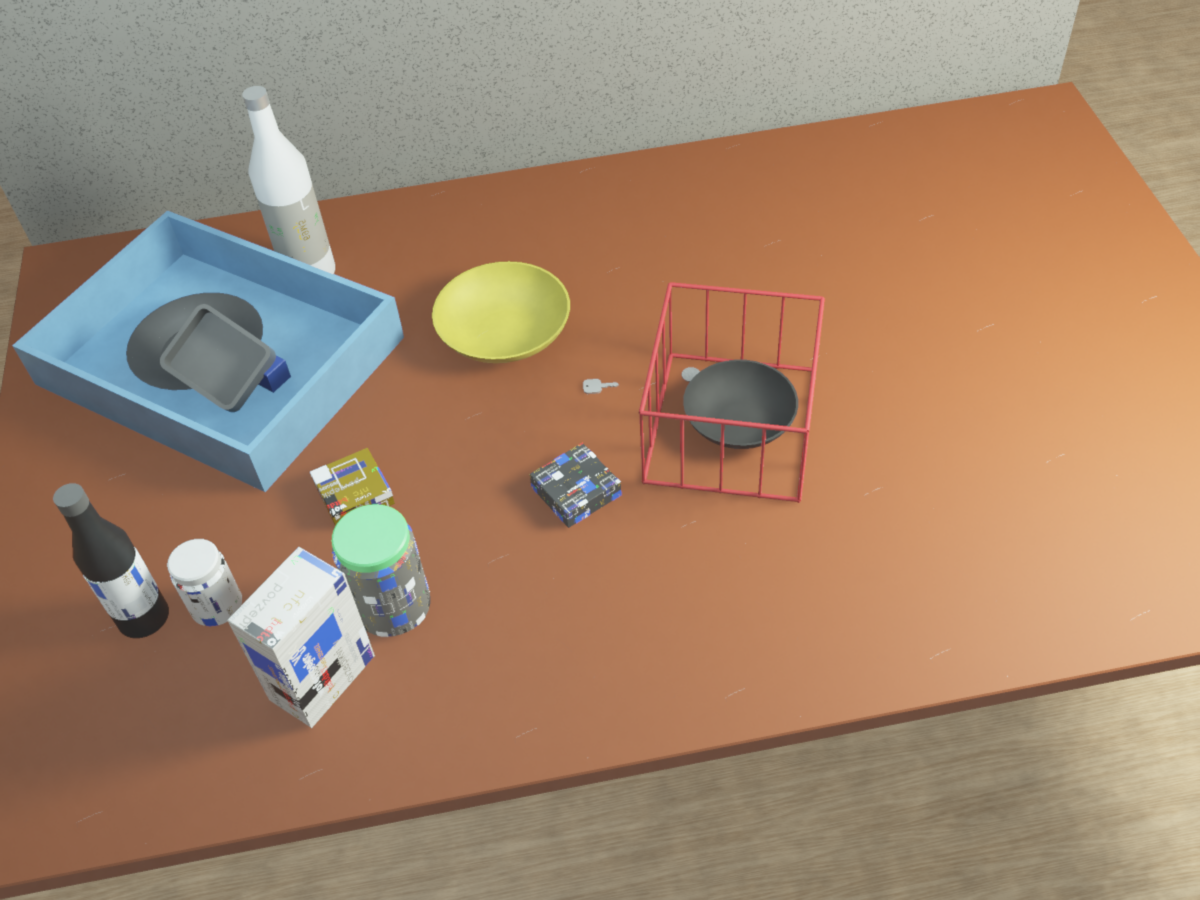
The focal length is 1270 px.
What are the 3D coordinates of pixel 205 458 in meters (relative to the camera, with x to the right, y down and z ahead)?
(-0.496, 0.011, 1.598)

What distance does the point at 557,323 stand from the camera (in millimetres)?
1711

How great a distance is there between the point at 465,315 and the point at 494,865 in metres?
0.965

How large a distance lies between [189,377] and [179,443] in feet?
0.331

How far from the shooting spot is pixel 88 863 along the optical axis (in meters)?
1.285

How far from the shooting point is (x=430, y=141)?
195.9cm

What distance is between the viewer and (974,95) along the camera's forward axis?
2083mm

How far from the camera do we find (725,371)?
1630 millimetres

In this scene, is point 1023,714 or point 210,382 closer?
point 210,382

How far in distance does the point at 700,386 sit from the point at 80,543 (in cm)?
75.3

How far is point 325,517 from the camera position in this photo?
5.079 feet

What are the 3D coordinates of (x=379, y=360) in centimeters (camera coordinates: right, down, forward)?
(-29.6, -12.0, 170.3)

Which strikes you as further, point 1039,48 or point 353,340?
point 1039,48

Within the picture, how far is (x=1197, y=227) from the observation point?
3.037 m

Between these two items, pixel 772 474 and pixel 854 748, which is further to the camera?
pixel 854 748

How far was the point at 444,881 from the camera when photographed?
2122mm

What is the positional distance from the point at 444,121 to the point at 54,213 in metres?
0.610
